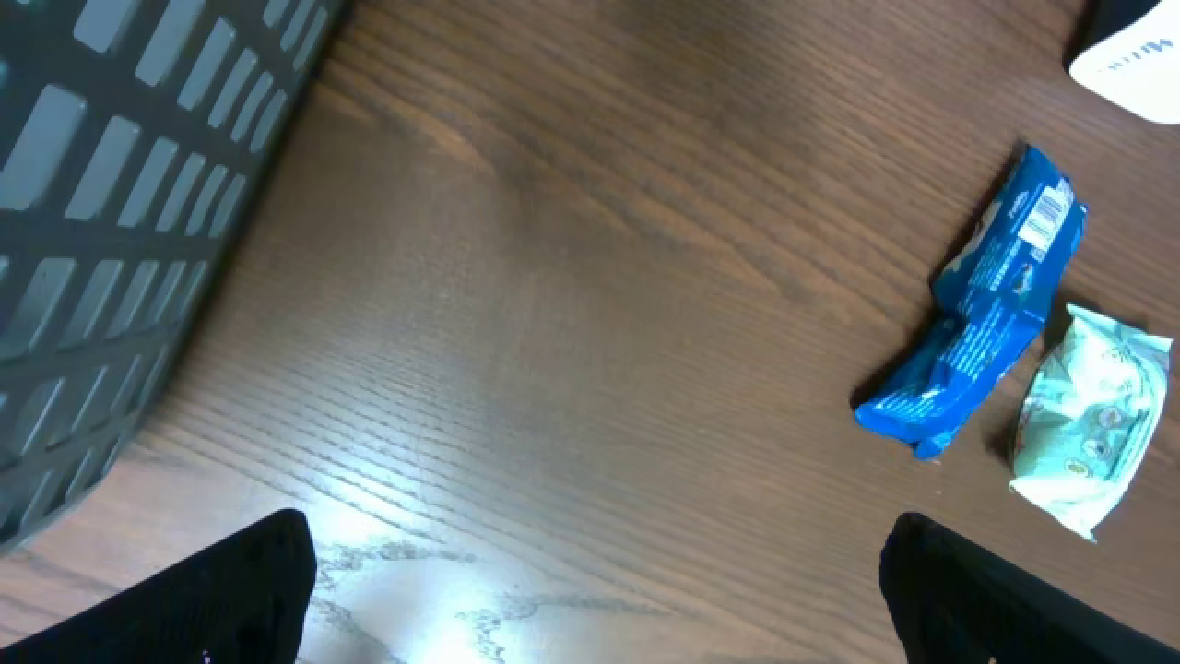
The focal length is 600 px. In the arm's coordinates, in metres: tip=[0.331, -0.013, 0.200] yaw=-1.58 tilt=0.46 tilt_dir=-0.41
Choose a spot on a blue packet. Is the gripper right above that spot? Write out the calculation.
Blue packet: pixel (998, 283)
Going straight down, the gripper lands at: (511, 387)
Gap right in the image ~ 0.242 m
Gap up in the image ~ 0.054 m
Image right, in the arm's axes = (cos(yaw), sin(yaw)) = (cos(-1.58), sin(-1.58)) = (-0.009, -1.000)
Image up, in the arm's axes = (-sin(yaw), cos(yaw)) = (1.000, -0.009)
Move = gap right * image right + gap up * image up = 0.242 * (-0.009, -1.000) + 0.054 * (1.000, -0.009) = (0.052, -0.242) m
Target = tip + move = (0.331, -0.013) + (0.052, -0.242) = (0.383, -0.255) m
Distance to move = sqrt(0.052**2 + (-0.242)**2) = 0.248 m
Lined up (within 0.02 m)? 0.248 >= 0.02, so no
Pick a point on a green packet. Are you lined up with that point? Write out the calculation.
Green packet: pixel (1092, 408)
Going straight down, the gripper lands at: (511, 387)
Gap right in the image ~ 0.315 m
Gap up in the image ~ -0.012 m
Image right, in the arm's axes = (cos(yaw), sin(yaw)) = (cos(-1.58), sin(-1.58)) = (-0.009, -1.000)
Image up, in the arm's axes = (-sin(yaw), cos(yaw)) = (1.000, -0.009)
Move = gap right * image right + gap up * image up = 0.315 * (-0.009, -1.000) + (-0.012) * (1.000, -0.009) = (-0.015, -0.315) m
Target = tip + move = (0.331, -0.013) + (-0.015, -0.315) = (0.316, -0.328) m
Distance to move = sqrt((-0.015)**2 + (-0.315)**2) = 0.315 m
Lined up (within 0.02 m)? 0.315 >= 0.02, so no
